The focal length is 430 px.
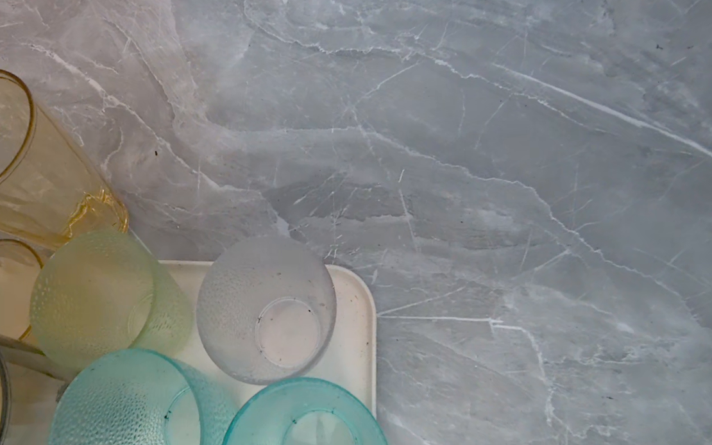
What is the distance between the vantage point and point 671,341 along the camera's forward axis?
1.072ft

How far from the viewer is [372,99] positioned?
0.394 m

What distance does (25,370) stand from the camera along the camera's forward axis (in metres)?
0.186

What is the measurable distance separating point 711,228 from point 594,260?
0.083 meters

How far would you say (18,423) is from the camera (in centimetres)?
17.1

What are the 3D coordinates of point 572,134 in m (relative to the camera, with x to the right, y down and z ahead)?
(0.168, -0.065, 0.383)

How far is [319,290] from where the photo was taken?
230 millimetres

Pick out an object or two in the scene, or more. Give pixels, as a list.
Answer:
- frosted clear glass (265, 307)

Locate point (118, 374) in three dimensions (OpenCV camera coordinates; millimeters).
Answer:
(-129, 77, 213)

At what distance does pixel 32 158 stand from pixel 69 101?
214mm

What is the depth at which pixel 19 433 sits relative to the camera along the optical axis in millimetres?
171

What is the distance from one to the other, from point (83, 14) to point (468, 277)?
45.5 cm

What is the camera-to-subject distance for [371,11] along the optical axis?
0.429 metres

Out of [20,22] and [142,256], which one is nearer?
[142,256]

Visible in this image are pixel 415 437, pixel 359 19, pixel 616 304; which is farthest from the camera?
pixel 359 19

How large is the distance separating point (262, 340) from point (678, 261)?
11.92 inches

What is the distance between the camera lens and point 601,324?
330 mm
